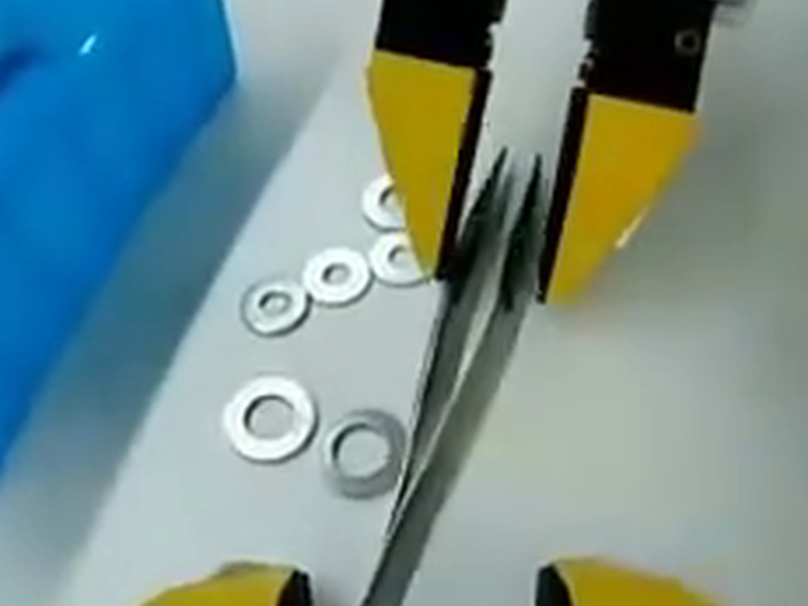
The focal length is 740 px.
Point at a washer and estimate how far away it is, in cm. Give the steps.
Location: (267, 446)
Endpoints: (229, 441), (311, 400)
Size in pixels = sqrt((311 - 229)^2 + (441 - 400)^2) = 92 px
True size: about 1.9 cm
Depth = focal length * true size / size in pixels = 740 * 1.9 / 92 = 15.3 cm
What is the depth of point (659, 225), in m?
0.18
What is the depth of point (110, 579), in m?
0.12
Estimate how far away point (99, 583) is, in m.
0.12
